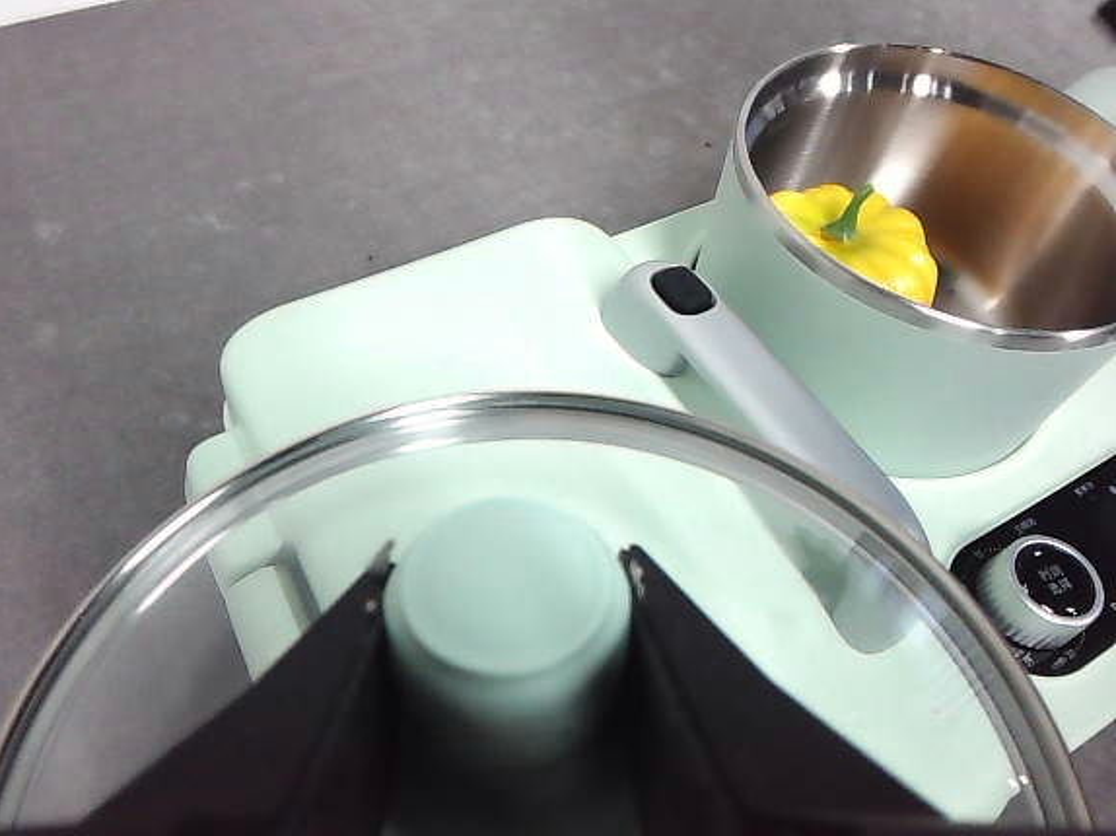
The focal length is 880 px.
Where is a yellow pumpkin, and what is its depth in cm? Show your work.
Location: (858, 242)
Edge pixels: (797, 190), (937, 274)
Size in the image = √((937 − 797)² + (274 − 190)²) = 163 px
Real size ≈ 6.7 cm
Depth = focal length × real size ÷ size in the image = 880 × 6.7 ÷ 163 = 36.2 cm
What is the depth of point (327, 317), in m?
0.326
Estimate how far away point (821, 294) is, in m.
0.295
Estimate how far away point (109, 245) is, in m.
0.453
